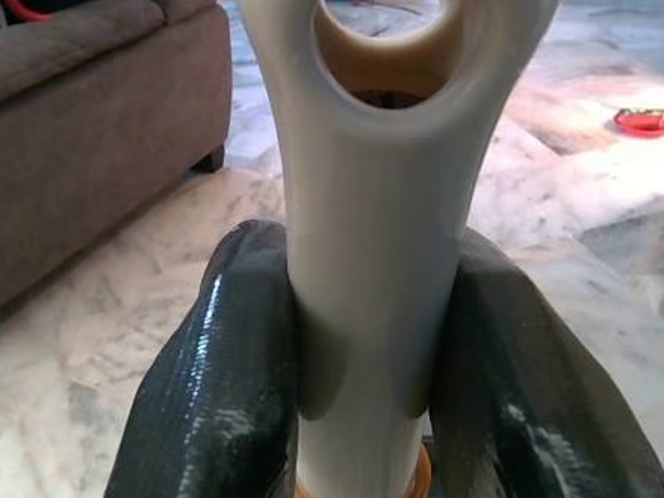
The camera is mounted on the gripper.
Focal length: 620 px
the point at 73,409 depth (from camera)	1.056 m
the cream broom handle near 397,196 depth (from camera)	0.063 m
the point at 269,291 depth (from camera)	0.072 m
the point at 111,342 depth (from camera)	1.173 m
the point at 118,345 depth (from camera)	1.166 m
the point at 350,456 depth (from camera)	0.093 m
